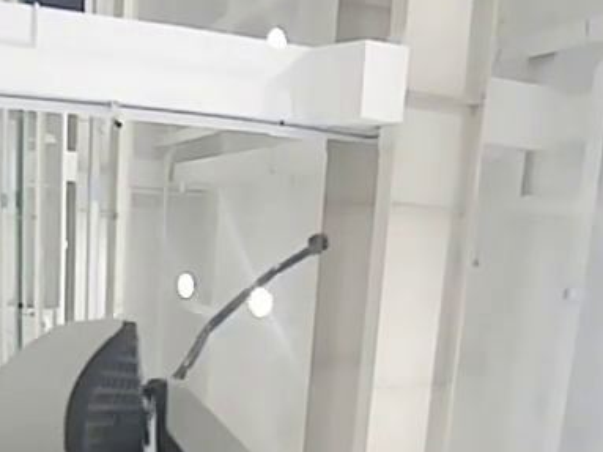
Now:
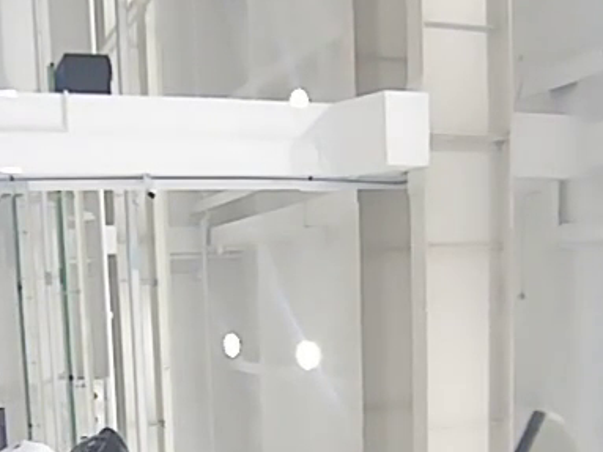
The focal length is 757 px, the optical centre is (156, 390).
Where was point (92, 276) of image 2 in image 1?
[49, 202]
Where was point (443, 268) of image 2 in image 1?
[404, 231]
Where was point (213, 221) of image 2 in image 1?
[177, 157]
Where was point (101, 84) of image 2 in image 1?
[74, 0]
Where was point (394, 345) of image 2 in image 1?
[348, 304]
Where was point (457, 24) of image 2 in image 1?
out of view
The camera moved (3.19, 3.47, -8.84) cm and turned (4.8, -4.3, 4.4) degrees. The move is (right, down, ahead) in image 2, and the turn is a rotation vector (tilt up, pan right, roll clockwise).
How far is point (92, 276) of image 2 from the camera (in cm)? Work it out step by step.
Match in image 1: (49, 202)
Lens distortion: small
Corrected for the turn = (49, 202) rotated by (-4.8, 4.3, -4.4) degrees = (96, 276)
Disparity in x = 96 - 92 = 4 px, too small to triangulate
Depth by eye ≈ 625.4 cm
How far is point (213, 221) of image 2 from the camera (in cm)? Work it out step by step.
Match in image 1: (177, 157)
Lens distortion: small
Corrected for the turn = (177, 157) rotated by (-4.8, 4.3, -4.4) degrees = (218, 221)
Disparity in x = 218 - 213 = 5 px, too small to triangulate
Depth by eye ≈ 606.2 cm
